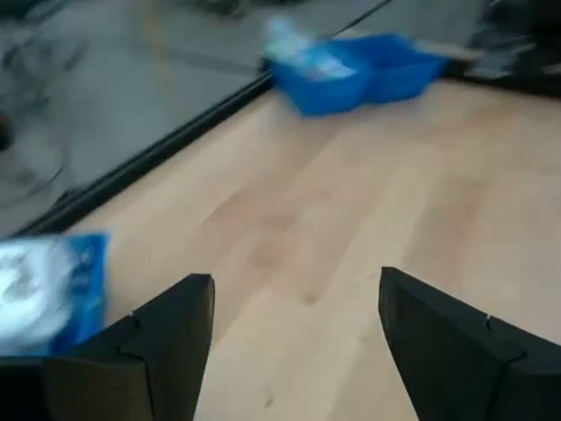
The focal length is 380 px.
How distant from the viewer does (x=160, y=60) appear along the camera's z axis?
10.097 feet

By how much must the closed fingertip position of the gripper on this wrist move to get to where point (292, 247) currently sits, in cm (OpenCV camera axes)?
(0.7, 1.5, 25.3)

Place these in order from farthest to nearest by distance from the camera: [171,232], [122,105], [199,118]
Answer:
[122,105] → [199,118] → [171,232]

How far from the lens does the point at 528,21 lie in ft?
2.002

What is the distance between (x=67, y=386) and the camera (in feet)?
0.126

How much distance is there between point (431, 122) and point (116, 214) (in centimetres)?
45.0

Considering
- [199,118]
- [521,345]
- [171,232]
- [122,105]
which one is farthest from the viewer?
[122,105]

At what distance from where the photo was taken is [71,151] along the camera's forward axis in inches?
80.03

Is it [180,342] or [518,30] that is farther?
[518,30]

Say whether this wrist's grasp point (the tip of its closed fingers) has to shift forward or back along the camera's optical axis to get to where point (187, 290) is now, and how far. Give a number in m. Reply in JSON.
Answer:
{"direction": "back", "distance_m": 0.023}

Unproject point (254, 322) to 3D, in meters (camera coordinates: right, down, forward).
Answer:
(-0.021, 0.088, 0.298)

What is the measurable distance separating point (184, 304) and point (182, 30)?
13.332ft

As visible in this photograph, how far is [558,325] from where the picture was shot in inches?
11.97

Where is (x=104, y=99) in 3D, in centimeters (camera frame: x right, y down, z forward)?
(-120.0, -75.2, 251.3)

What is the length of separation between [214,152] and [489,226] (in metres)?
0.326

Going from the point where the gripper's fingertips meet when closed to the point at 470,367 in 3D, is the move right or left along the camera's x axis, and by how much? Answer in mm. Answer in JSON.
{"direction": "right", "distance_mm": 29}

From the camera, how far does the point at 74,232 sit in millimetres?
371

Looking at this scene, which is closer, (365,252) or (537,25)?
(365,252)

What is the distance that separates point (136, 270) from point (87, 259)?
6.0 cm

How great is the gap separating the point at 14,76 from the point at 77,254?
3164mm

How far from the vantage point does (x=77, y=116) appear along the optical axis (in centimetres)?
233.8

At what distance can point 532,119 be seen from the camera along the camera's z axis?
1.877 feet

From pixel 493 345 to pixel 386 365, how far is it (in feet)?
0.762

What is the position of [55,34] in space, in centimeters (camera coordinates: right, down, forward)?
(-207.1, -161.9, 335.8)

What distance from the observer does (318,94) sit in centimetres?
54.6

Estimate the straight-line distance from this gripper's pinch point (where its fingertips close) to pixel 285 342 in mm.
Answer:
194

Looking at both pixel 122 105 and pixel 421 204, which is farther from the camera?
pixel 122 105
